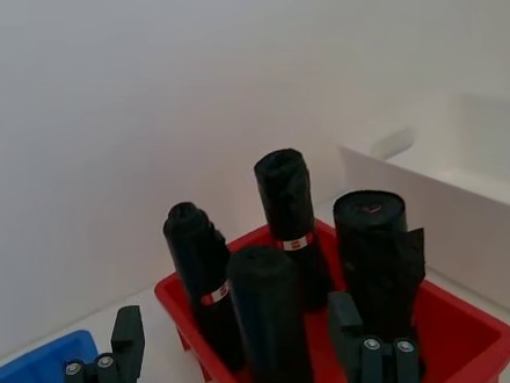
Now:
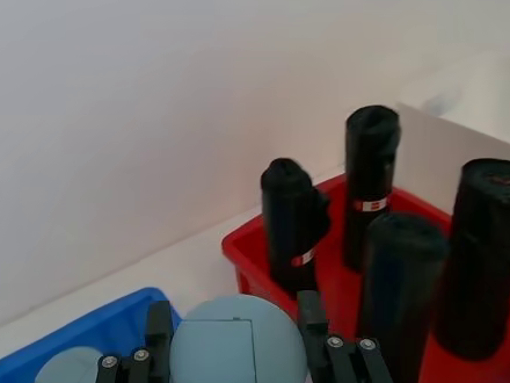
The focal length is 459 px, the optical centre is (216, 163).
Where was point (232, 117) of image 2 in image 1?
[178, 171]
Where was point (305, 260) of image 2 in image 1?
[216, 298]
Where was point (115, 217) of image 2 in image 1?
[71, 269]
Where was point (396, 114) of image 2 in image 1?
[301, 155]
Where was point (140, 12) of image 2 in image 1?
[74, 84]
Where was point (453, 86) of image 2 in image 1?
[405, 127]
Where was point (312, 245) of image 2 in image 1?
[220, 283]
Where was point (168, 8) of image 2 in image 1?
[101, 79]
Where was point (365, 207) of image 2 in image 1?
[286, 246]
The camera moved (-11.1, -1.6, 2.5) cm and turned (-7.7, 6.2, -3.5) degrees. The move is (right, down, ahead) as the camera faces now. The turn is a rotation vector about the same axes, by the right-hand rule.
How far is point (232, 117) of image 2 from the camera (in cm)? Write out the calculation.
In image 1: (178, 171)
Lens distortion: small
Corrected for the turn = (178, 171) rotated by (7.7, -6.2, 3.5) degrees = (128, 105)
Shift in x = 128 - 232 = -104 px
Pixels from centre = 128 - 216 = -88 px
Depth = (focal length * move right - pixels from centre * move ahead) / shift = (459 * (-11.1) - (-88) * 2.5) / (-104) = (-5094.9 - (-220)) / (-104) = -4874.9 / (-104) = 46.9 cm
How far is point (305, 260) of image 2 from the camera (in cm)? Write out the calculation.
In image 1: (216, 298)
Lens distortion: small
Corrected for the turn = (216, 298) rotated by (7.7, -6.2, 3.5) degrees = (161, 232)
Shift in x = 161 - 305 = -144 px
Pixels from centre = 161 - 216 = -55 px
Depth = (focal length * move right - pixels from centre * move ahead) / shift = (459 * (-11.1) - (-55) * 2.5) / (-144) = (-5094.9 - (-137.5)) / (-144) = -4957.4 / (-144) = 34.4 cm
